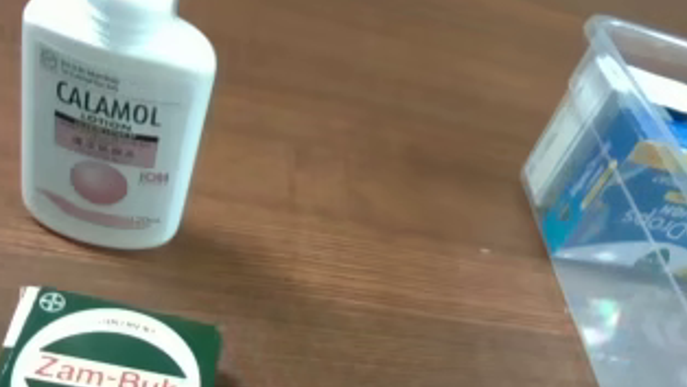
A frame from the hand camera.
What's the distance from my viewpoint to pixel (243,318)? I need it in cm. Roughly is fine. ~28 centimetres.
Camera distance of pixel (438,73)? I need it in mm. ~490 millimetres.
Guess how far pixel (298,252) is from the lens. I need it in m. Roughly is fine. ~0.32 metres.
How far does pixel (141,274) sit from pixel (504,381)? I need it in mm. ~160 millimetres.
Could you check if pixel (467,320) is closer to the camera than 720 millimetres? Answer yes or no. Yes.
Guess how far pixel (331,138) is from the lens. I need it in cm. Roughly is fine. ~39 centimetres.
